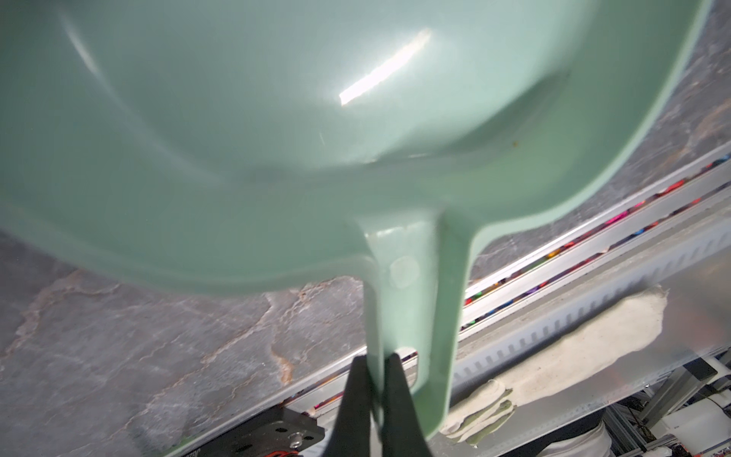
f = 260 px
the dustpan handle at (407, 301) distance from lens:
8 cm
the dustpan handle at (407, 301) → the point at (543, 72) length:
7 cm
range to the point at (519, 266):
17 cm
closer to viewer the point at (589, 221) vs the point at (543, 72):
the point at (543, 72)
